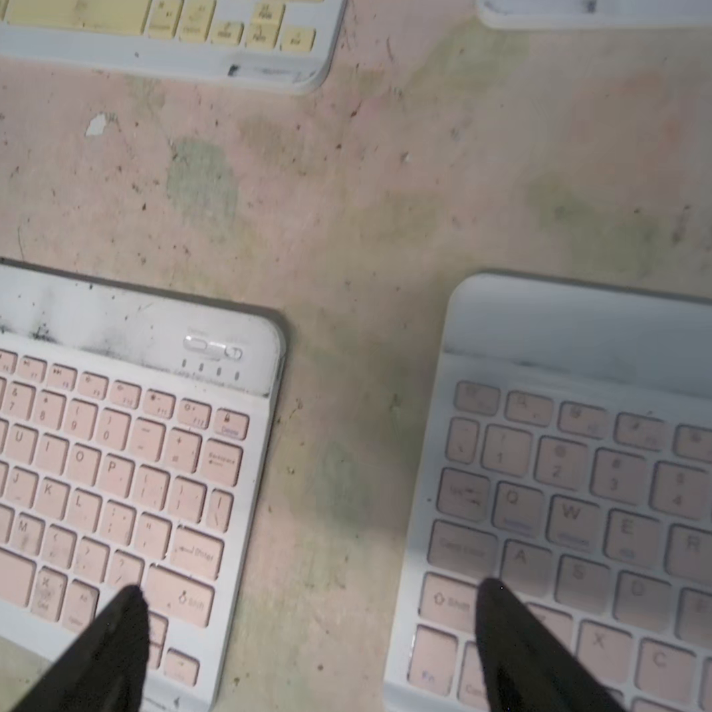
Along the gripper's pointing direction, the white keyboard at 29,464 lies ahead of the fingertips by 10 centimetres.
The arm's lateral step to align the jaws with the white keyboard at 29,464 is 13 centimetres to the left.
